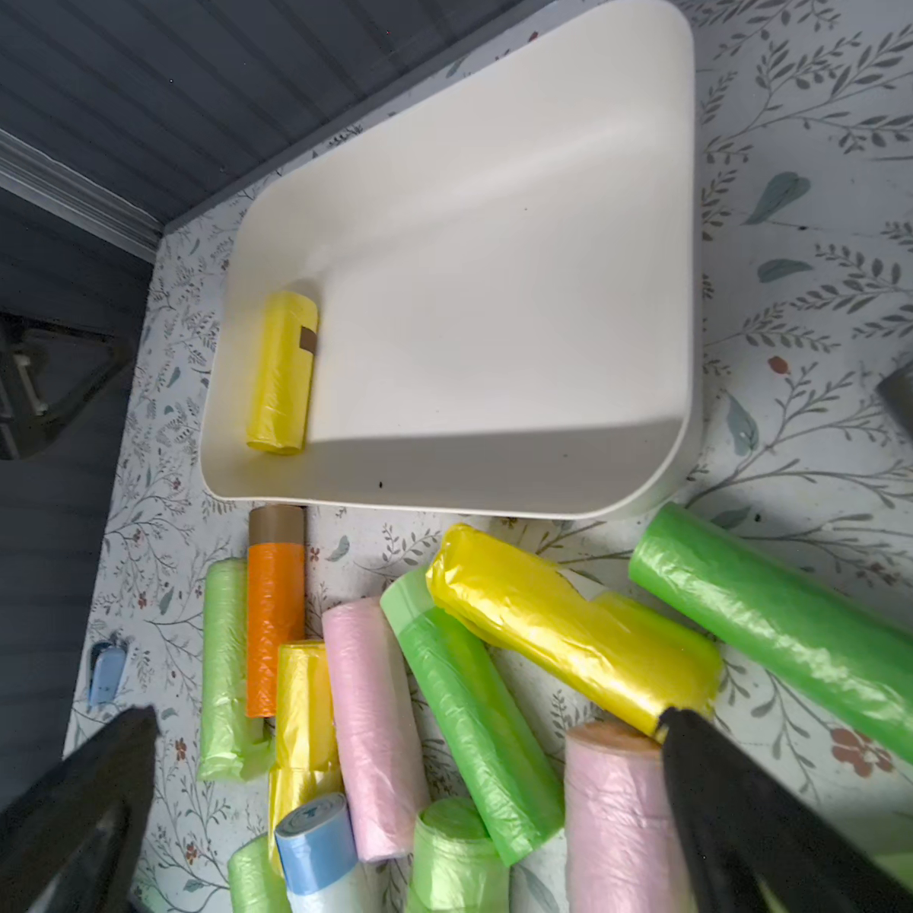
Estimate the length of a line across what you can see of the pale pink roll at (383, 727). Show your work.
True span ~ 4.8 cm
Endpoints: (336, 735), (414, 722)
Span in pixels = sqrt((414 - 336)**2 + (735 - 722)**2) = 79 px
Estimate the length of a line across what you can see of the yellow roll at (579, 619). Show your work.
True span ~ 4.7 cm
Endpoints: (551, 673), (598, 585)
Span in pixels = sqrt((598 - 551)**2 + (673 - 585)**2) = 100 px
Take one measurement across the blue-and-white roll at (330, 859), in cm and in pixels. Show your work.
True span ~ 4.1 cm
Endpoints: (284, 873), (356, 852)
Span in pixels = sqrt((356 - 284)**2 + (873 - 852)**2) = 75 px
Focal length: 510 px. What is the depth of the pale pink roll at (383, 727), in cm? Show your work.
Depth = focal length * true span / span in pixels = 510 * 4.8 / 79 = 31.0 cm
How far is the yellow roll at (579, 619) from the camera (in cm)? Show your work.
Depth = focal length * true span / span in pixels = 510 * 4.7 / 100 = 24.0 cm
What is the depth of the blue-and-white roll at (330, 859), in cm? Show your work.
Depth = focal length * true span / span in pixels = 510 * 4.1 / 75 = 27.9 cm
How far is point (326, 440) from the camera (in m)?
0.440
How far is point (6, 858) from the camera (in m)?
0.063
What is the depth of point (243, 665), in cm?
40.0
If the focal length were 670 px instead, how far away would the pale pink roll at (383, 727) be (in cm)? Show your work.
Depth = focal length * true span / span in pixels = 670 * 4.8 / 79 = 40.7 cm
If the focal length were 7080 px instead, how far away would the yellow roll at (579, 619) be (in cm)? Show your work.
Depth = focal length * true span / span in pixels = 7080 * 4.7 / 100 = 332.8 cm
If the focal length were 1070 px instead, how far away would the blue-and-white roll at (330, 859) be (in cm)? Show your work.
Depth = focal length * true span / span in pixels = 1070 * 4.1 / 75 = 58.5 cm
